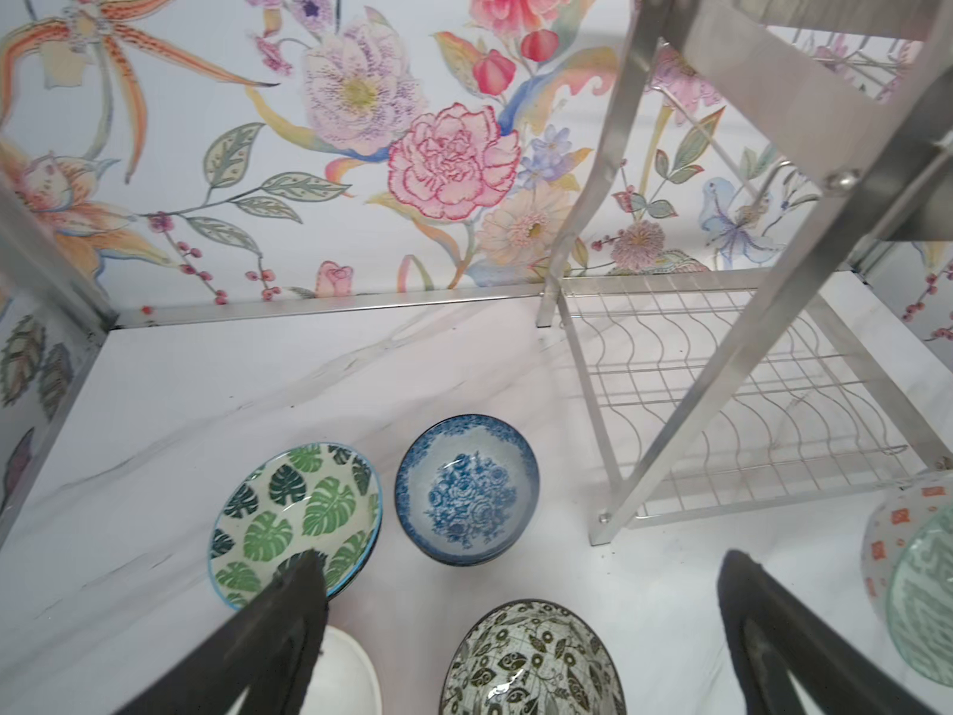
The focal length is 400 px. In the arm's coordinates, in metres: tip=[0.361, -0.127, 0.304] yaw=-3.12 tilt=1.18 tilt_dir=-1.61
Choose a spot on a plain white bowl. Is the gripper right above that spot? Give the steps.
Plain white bowl: pixel (351, 675)
Going straight down, the gripper lands at: (481, 668)
Error right in the picture: about -0.093 m
Error up in the picture: about -0.003 m
Picture right, in the arm's axes = (cos(yaw), sin(yaw)) = (cos(-3.12), sin(-3.12)) = (-1.000, -0.022)
Picture up, in the arm's axes = (-sin(yaw), cos(yaw)) = (0.022, -1.000)
Move = error right * picture right + error up * picture up = -0.093 * (-1.000, -0.022) + (-0.003) * (0.022, -1.000) = (0.093, 0.005) m
Goal = tip + move = (0.361, -0.127) + (0.093, 0.005) = (0.454, -0.122) m
Length of the move = sqrt(0.093^2 + 0.005^2) = 0.093 m
Lined up (within 0.02 m)? 0.093 >= 0.02, so no
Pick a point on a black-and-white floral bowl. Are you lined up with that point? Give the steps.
Black-and-white floral bowl: pixel (530, 662)
Going straight down, the gripper lands at: (481, 668)
Error right in the picture: about 0.036 m
Error up in the picture: about 0.003 m
Picture right, in the arm's axes = (cos(yaw), sin(yaw)) = (cos(-3.12), sin(-3.12)) = (-1.000, -0.022)
Picture up, in the arm's axes = (-sin(yaw), cos(yaw)) = (0.022, -1.000)
Move = error right * picture right + error up * picture up = 0.036 * (-1.000, -0.022) + 0.003 * (0.022, -1.000) = (-0.036, -0.004) m
Goal = tip + move = (0.361, -0.127) + (-0.036, -0.004) = (0.325, -0.131) m
Length of the move = sqrt((-0.036)^2 + (-0.004)^2) = 0.036 m
Lined up (within 0.02 m)? 0.036 >= 0.02, so no
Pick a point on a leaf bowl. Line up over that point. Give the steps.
Leaf bowl: pixel (295, 520)
Going straight down, the gripper lands at: (481, 668)
Error right in the picture: about -0.163 m
Error up in the picture: about 0.095 m
Picture right, in the arm's axes = (cos(yaw), sin(yaw)) = (cos(-3.12), sin(-3.12)) = (-1.000, -0.022)
Picture up, in the arm's axes = (-sin(yaw), cos(yaw)) = (0.022, -1.000)
Move = error right * picture right + error up * picture up = -0.163 * (-1.000, -0.022) + 0.095 * (0.022, -1.000) = (0.165, -0.091) m
Goal = tip + move = (0.361, -0.127) + (0.165, -0.091) = (0.526, -0.218) m
Length of the move = sqrt(0.165^2 + (-0.091)^2) = 0.188 m
Already lined up (within 0.02 m)? 0.188 >= 0.02, so no
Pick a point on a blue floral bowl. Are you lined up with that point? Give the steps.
Blue floral bowl: pixel (466, 488)
Going straight down, the gripper lands at: (481, 668)
Error right in the picture: about -0.021 m
Error up in the picture: about 0.124 m
Picture right, in the arm's axes = (cos(yaw), sin(yaw)) = (cos(-3.12), sin(-3.12)) = (-1.000, -0.022)
Picture up, in the arm's axes = (-sin(yaw), cos(yaw)) = (0.022, -1.000)
Move = error right * picture right + error up * picture up = -0.021 * (-1.000, -0.022) + 0.124 * (0.022, -1.000) = (0.024, -0.124) m
Goal = tip + move = (0.361, -0.127) + (0.024, -0.124) = (0.385, -0.251) m
Length of the move = sqrt(0.024^2 + (-0.124)^2) = 0.126 m
Lined up (within 0.02 m)? 0.126 >= 0.02, so no
